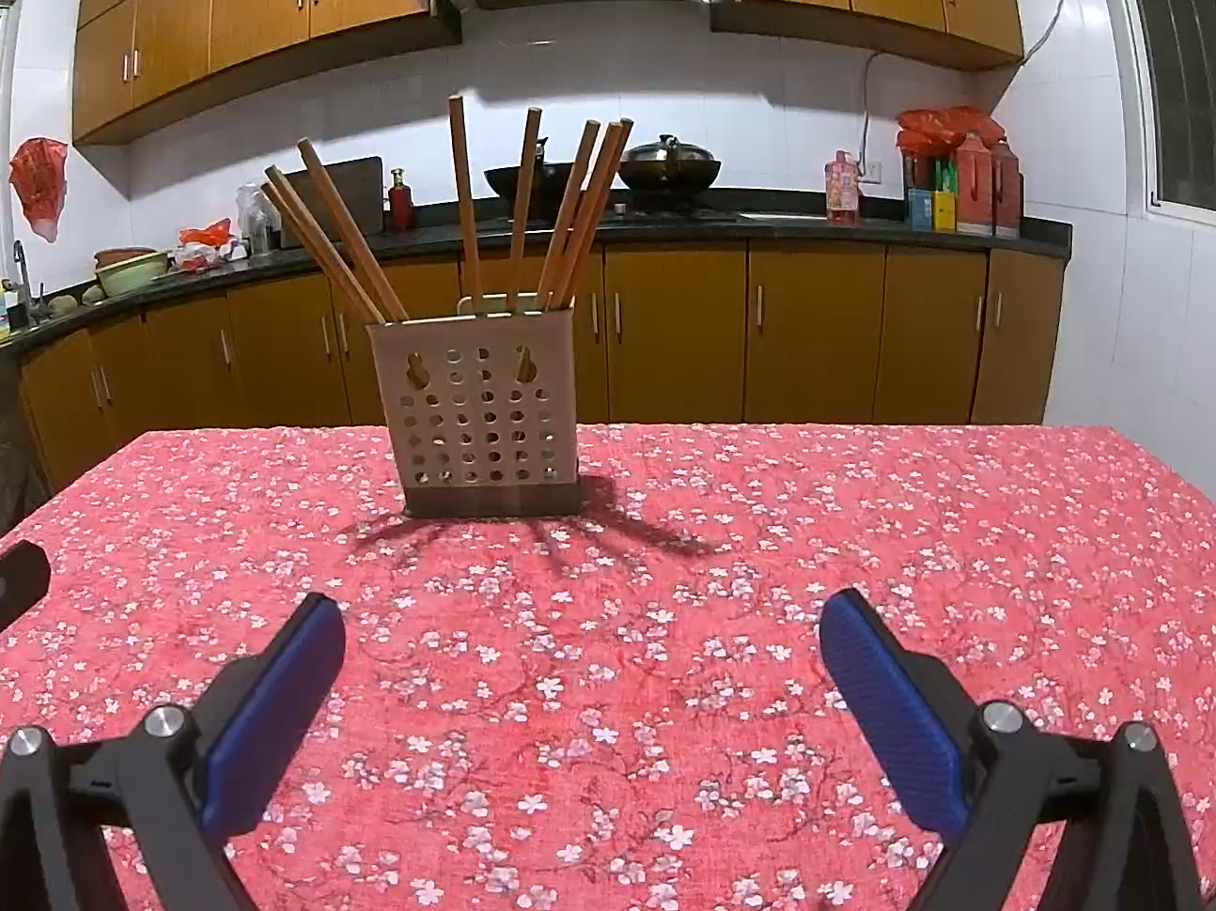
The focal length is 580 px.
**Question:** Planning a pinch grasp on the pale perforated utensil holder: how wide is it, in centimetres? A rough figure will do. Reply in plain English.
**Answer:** Probably around 13 centimetres.

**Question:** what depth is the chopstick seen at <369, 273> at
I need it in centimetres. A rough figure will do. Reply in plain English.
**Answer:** 32 centimetres or so.

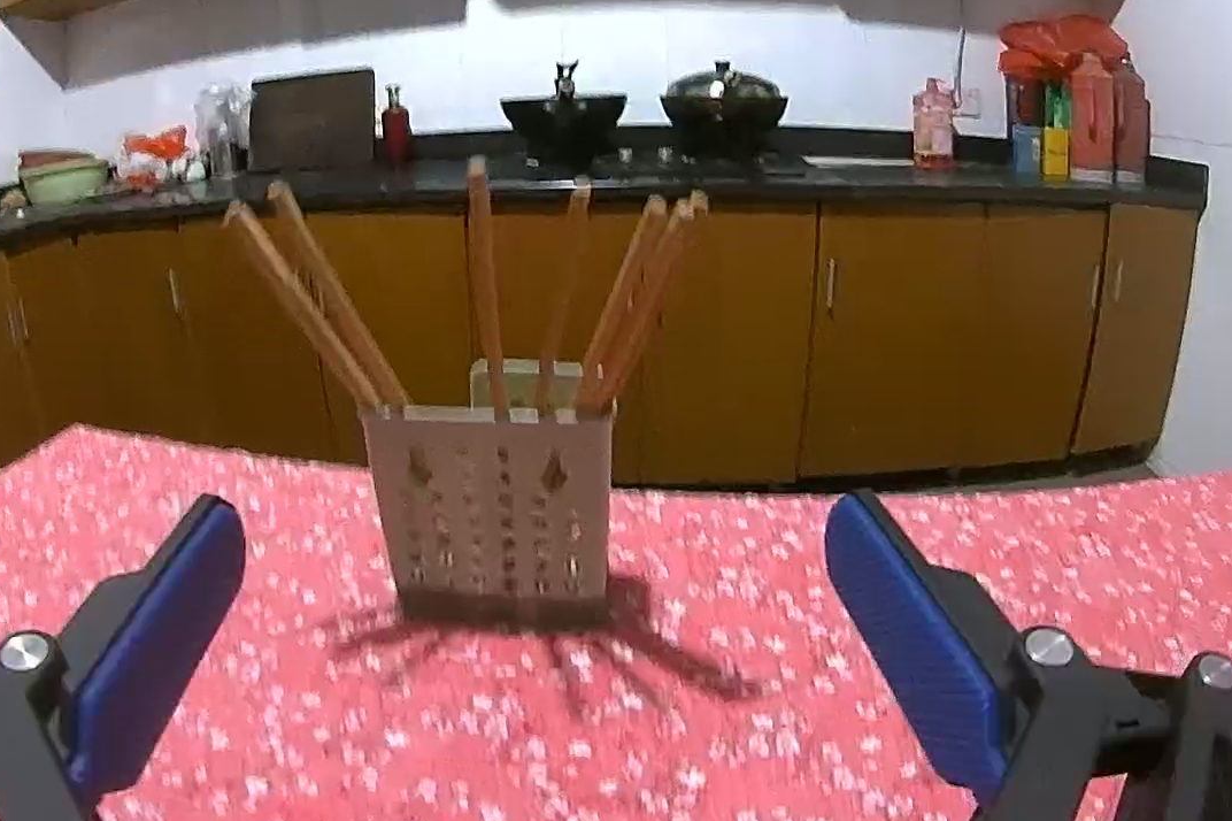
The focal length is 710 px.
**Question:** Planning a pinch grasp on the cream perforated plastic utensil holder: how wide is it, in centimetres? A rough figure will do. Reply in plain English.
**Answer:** Probably around 13 centimetres.

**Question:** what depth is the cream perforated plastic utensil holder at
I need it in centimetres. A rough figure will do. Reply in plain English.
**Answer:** 37 centimetres or so.

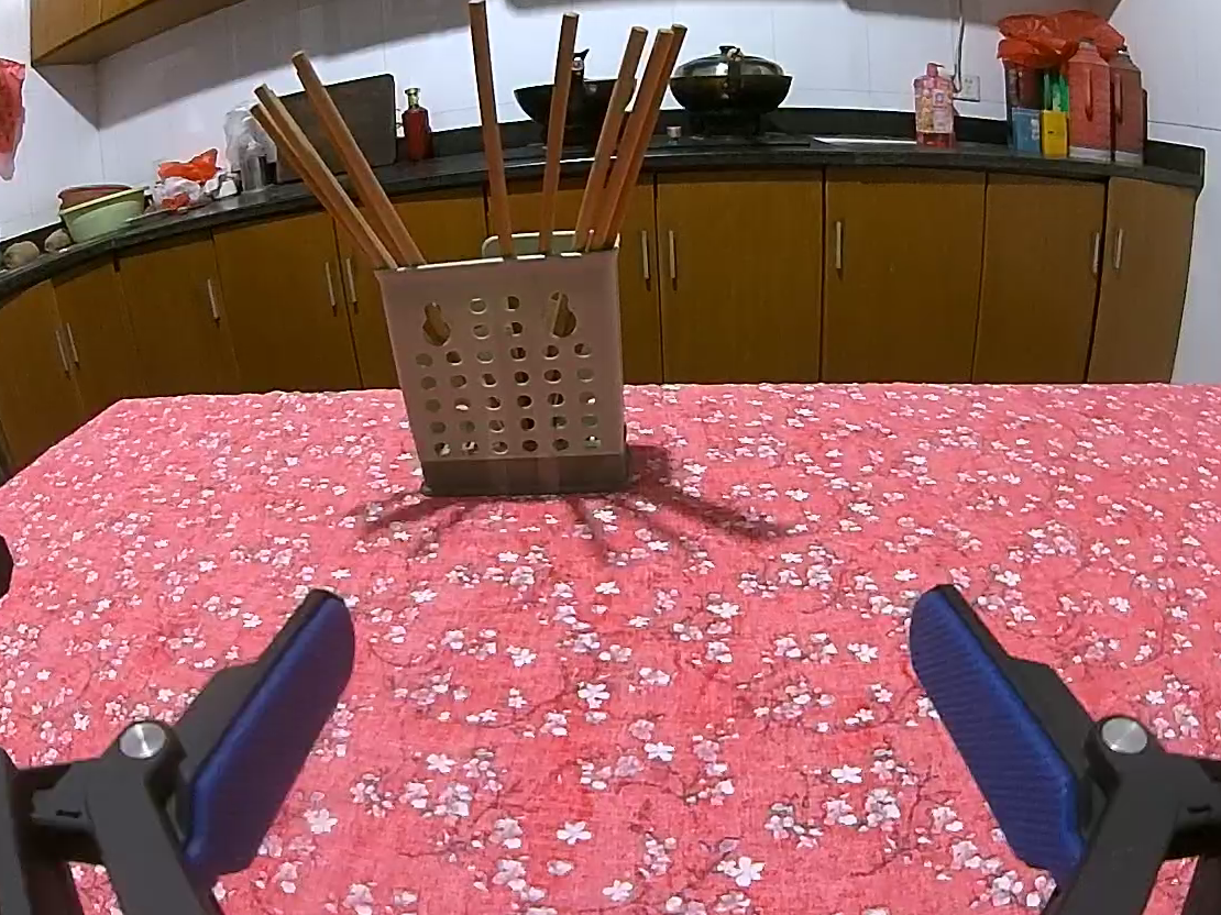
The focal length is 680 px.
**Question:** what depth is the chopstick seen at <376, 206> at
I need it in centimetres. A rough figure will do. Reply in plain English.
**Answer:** 31 centimetres or so.

